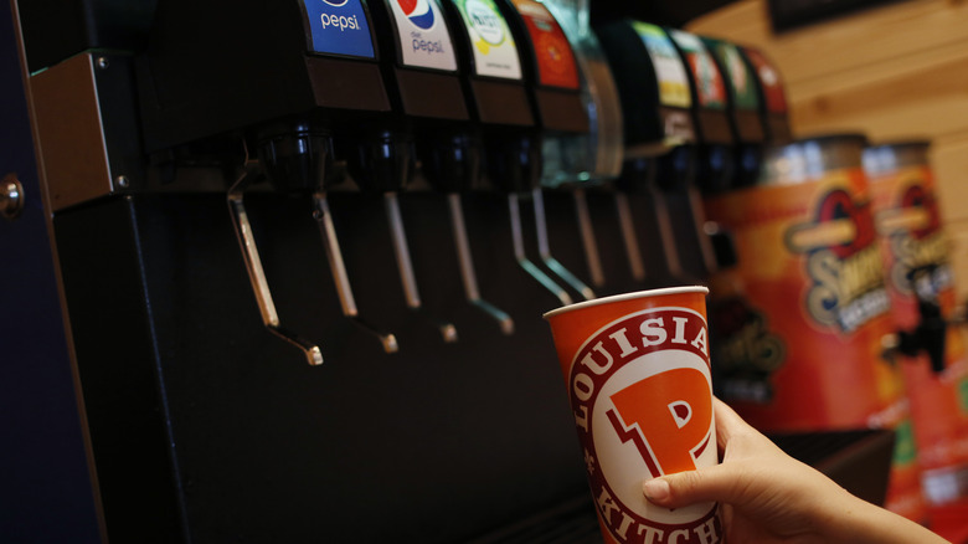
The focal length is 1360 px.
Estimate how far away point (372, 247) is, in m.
1.12
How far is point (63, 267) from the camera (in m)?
1.00
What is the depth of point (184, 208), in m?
1.00
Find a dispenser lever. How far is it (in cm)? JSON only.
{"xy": [257, 267], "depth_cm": 96.6}
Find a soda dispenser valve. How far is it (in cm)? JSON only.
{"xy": [391, 178], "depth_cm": 98.5}
